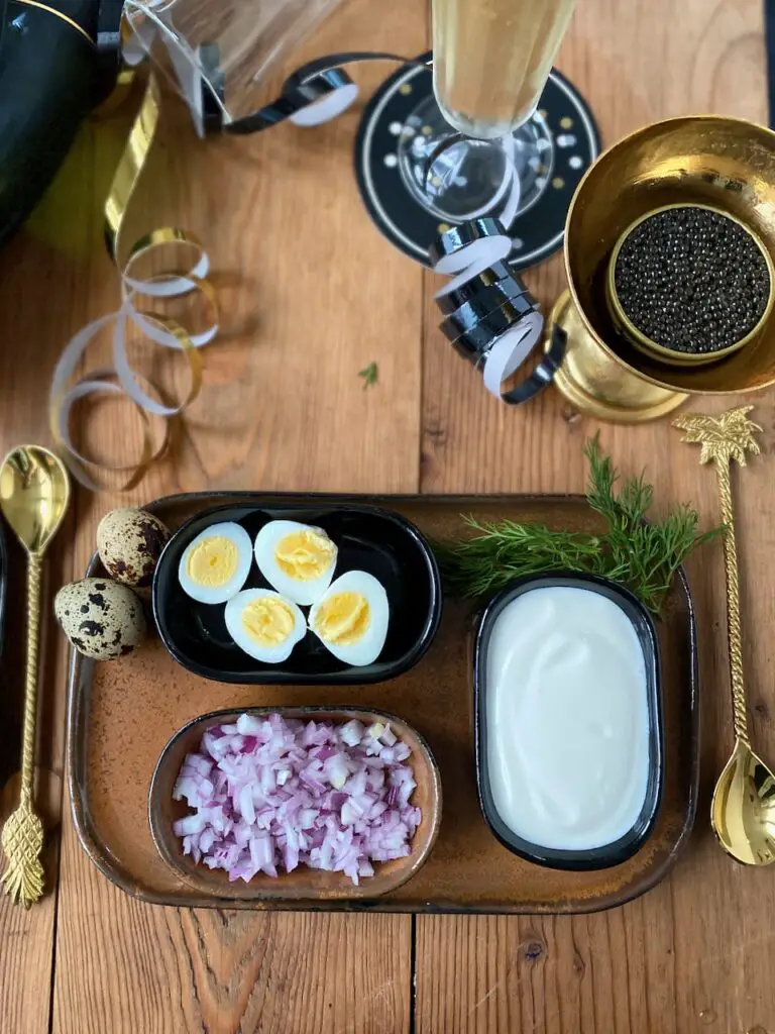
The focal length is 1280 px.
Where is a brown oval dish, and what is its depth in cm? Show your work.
Position in the image: (301, 874)
Edge pixels: (147, 815), (439, 819)
Size in pixels = sqrt((439 - 147)^2 + (819 - 815)^2) = 292 px
Physical size ≈ 10.8 cm
Distance from the camera = focal length * physical size / size in pixels = 1280 * 10.8 / 292 = 47.3 cm
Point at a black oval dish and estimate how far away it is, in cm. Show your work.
Position in the image: (655, 725)
Edge pixels: (564, 574), (581, 867)
Size in pixels = sqrt((581 - 564)^2 + (867 - 574)^2) = 293 px
Physical size ≈ 10.7 cm
Distance from the camera = focal length * physical size / size in pixels = 1280 * 10.7 / 293 = 46.7 cm
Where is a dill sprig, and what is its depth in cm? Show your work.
Position in the image: (579, 550)
Edge pixels: (439, 560), (723, 527)
Size in pixels = sqrt((723 - 439)^2 + (560 - 527)^2) = 286 px
Physical size ≈ 11.1 cm
Distance from the camera = focal length * physical size / size in pixels = 1280 * 11.1 / 286 = 49.7 cm
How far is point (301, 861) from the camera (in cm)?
48.4
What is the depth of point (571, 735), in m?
0.474
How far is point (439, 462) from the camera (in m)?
0.527
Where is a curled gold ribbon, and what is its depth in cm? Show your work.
Position in the image: (136, 314)
Edge pixels: (112, 484), (153, 75)
Size in pixels = sqrt((153 - 112)^2 + (484 - 75)^2) = 411 px
Physical size ≈ 17.2 cm
Distance from the camera = focal length * physical size / size in pixels = 1280 * 17.2 / 411 = 53.6 cm
